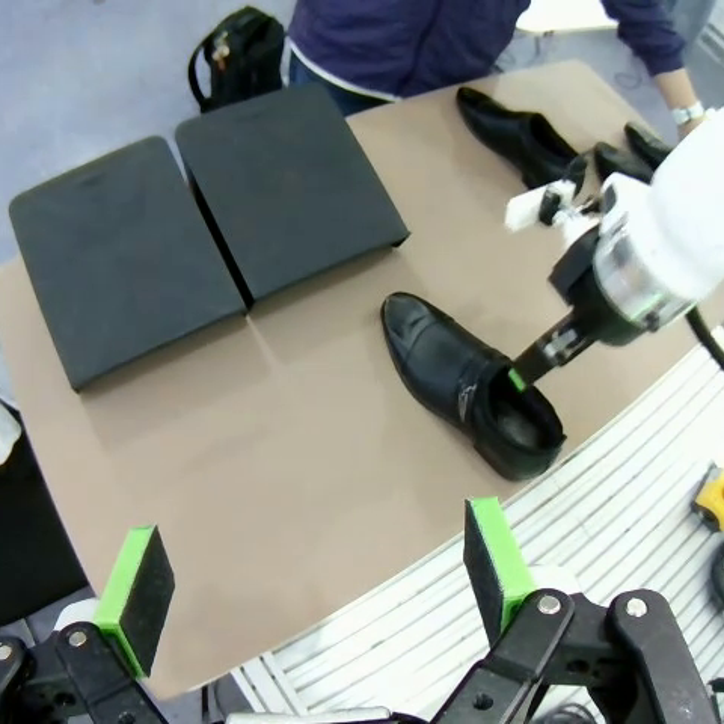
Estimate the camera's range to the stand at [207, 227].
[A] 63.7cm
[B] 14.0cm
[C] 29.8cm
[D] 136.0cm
A
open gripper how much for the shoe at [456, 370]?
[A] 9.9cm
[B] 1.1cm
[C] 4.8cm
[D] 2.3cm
A
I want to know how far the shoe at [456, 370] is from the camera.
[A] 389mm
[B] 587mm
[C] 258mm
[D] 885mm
B
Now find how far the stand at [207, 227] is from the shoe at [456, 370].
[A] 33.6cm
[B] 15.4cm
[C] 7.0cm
A
